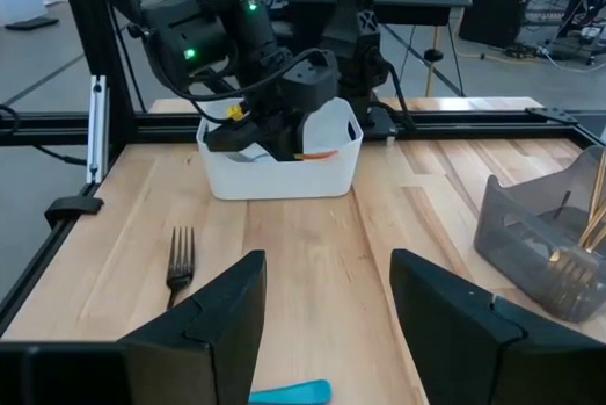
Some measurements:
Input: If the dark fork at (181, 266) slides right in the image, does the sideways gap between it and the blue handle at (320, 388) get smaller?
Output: Yes
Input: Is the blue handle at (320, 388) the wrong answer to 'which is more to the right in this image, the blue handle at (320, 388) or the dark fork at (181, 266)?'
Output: No
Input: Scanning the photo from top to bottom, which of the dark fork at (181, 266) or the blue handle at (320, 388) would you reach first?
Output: The dark fork
